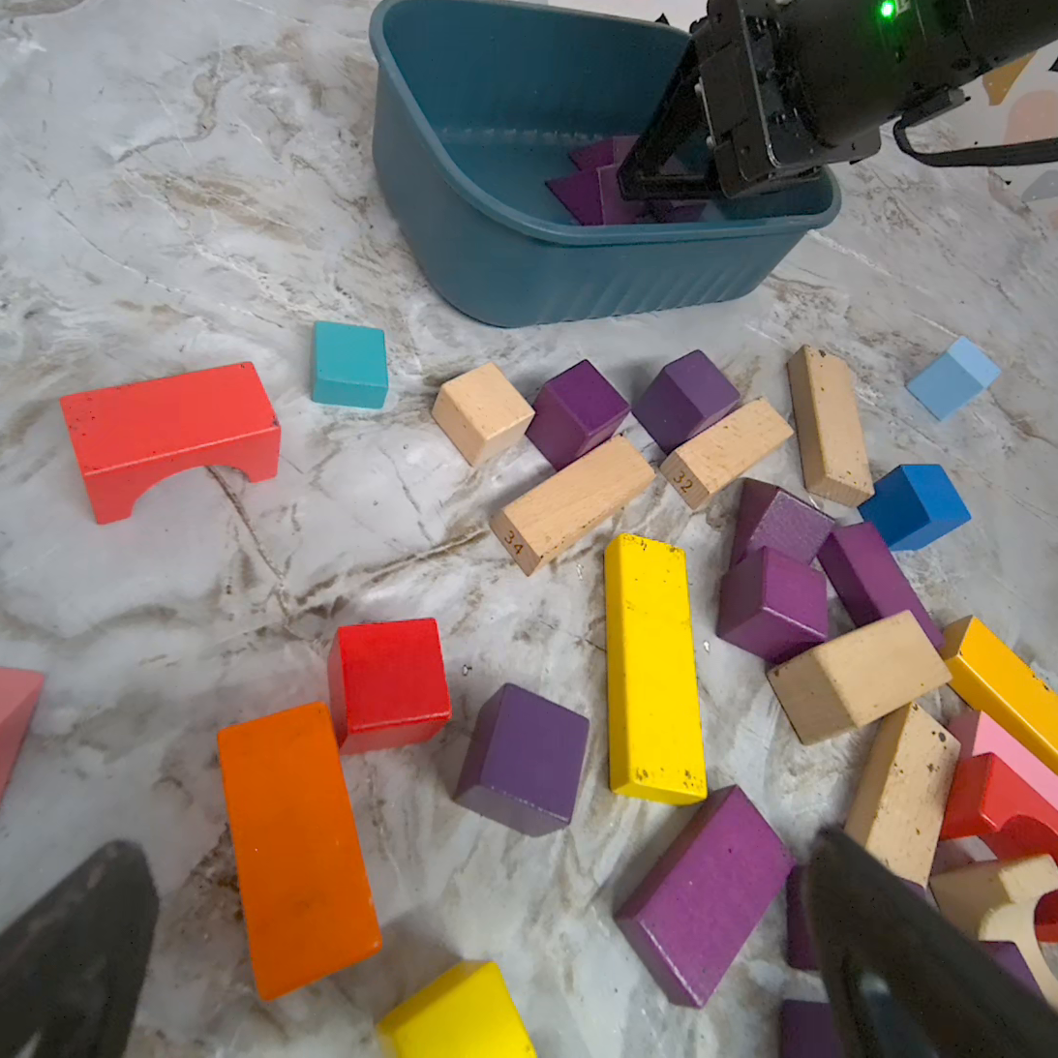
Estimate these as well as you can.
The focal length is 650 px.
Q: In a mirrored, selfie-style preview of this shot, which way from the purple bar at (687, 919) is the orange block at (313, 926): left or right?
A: Right.
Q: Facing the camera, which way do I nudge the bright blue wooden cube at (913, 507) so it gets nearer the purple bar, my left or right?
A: Right.
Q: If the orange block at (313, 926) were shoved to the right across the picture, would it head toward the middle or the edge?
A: The middle.
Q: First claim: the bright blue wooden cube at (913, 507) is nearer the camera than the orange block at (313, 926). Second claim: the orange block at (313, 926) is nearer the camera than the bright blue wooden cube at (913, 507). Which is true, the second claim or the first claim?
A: The second claim.
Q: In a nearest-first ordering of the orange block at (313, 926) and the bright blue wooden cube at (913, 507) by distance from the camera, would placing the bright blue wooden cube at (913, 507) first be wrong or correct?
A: Wrong.
